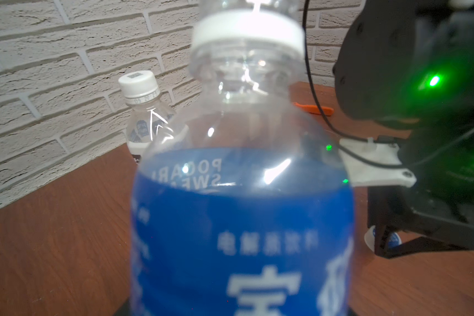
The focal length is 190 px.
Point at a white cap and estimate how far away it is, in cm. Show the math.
Position in the image: (139, 87)
Opposite edges: (122, 92), (155, 80)
Span in the image = √((155 - 122)² + (92 - 80)²) = 35 px
True span ≈ 3.0 cm
Distance = focal length · true span / span in the image = 190 · 3.0 / 35 = 16.3 cm
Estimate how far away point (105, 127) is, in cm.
50.7
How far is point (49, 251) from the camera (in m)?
0.299
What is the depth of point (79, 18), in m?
0.403
